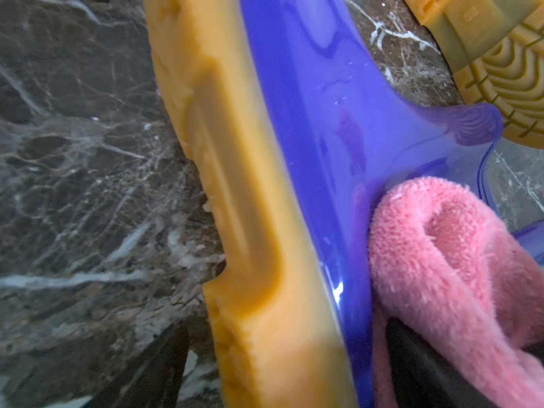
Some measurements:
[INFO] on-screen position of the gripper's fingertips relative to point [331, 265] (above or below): below
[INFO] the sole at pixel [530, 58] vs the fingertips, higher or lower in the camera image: higher
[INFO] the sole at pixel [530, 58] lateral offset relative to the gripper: right: 21.0cm
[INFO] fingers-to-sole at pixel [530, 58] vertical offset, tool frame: up: 10.4cm
